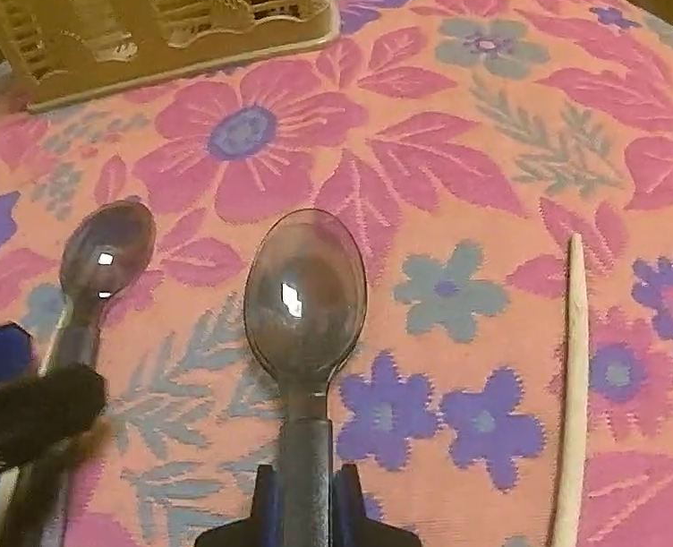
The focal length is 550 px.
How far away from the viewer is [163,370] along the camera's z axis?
0.525 ft

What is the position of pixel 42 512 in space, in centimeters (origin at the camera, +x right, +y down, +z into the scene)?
(-8.6, 6.7, 13.2)

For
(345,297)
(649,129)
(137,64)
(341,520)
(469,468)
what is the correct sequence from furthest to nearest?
1. (137,64)
2. (649,129)
3. (345,297)
4. (469,468)
5. (341,520)

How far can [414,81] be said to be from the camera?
242 mm

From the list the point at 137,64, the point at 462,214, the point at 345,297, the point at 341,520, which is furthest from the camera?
the point at 137,64

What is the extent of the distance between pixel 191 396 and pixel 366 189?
96 mm

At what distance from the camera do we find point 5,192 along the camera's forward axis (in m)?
0.235

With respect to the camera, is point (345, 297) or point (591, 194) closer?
point (345, 297)

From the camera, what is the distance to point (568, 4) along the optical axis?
29.2 cm

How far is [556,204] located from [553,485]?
0.333 ft

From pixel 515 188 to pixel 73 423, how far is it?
16.3cm

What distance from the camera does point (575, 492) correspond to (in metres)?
0.120

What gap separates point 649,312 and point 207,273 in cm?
14.5

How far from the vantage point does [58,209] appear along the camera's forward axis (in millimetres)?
218

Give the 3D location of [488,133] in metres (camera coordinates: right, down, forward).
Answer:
(0.061, -0.058, 0.213)

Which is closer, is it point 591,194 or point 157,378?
point 157,378

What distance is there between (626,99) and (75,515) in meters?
0.276

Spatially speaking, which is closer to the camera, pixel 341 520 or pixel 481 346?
pixel 341 520

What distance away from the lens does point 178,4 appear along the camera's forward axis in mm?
245

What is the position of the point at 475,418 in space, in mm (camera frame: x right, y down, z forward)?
(38, 38, 140)

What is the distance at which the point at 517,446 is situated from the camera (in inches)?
5.25

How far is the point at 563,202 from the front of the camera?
7.31 inches

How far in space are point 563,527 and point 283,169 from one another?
0.520ft
